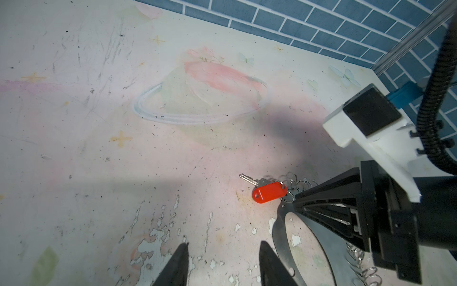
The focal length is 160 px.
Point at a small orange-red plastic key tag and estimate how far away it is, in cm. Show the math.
Position in the image: (267, 193)
Endpoints: (252, 198), (285, 187)
Size in the image = √((285 - 252)² + (198 - 187)²) = 35 px
True size ≈ 5.0 cm
Depth = focal length · true size / size in the image = 160 · 5.0 / 35 = 22.9 cm
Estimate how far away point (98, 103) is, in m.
0.214
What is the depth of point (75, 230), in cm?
15.2
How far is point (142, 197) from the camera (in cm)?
18.2
